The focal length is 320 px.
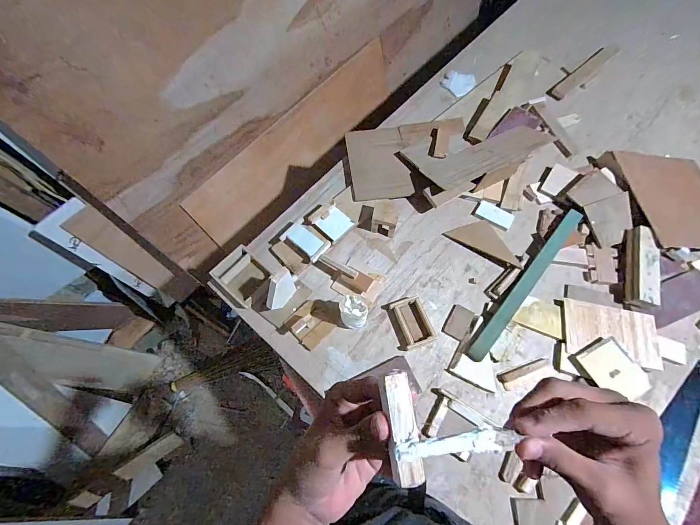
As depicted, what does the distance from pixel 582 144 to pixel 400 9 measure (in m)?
1.155

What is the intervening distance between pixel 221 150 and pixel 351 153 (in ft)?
1.796

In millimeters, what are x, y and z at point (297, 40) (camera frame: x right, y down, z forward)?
(-205, -874, 1244)

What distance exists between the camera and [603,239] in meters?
0.847

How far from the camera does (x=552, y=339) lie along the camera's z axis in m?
0.762

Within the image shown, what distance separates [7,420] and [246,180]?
4.041 ft

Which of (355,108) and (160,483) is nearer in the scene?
(160,483)

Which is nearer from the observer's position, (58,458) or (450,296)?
(450,296)

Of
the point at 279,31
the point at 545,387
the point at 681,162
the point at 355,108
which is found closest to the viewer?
the point at 545,387

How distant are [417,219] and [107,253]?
115.1 cm

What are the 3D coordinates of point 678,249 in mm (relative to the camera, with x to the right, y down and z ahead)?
(840, -33, 807)

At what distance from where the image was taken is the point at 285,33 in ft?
3.909

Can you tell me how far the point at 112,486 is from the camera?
51.16 inches

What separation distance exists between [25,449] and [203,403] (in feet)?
2.035

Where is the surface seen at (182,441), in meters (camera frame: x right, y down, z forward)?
(-0.729, 0.782, 1.376)

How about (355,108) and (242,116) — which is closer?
(242,116)

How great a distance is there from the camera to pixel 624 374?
2.287ft

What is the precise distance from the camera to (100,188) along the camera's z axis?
37.34 inches

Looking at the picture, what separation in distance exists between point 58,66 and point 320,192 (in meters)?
0.745

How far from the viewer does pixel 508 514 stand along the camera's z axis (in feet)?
2.091

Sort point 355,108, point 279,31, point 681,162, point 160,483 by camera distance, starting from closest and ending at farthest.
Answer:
1. point 681,162
2. point 279,31
3. point 160,483
4. point 355,108

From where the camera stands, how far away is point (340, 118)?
1.592 m

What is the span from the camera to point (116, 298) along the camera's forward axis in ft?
4.874
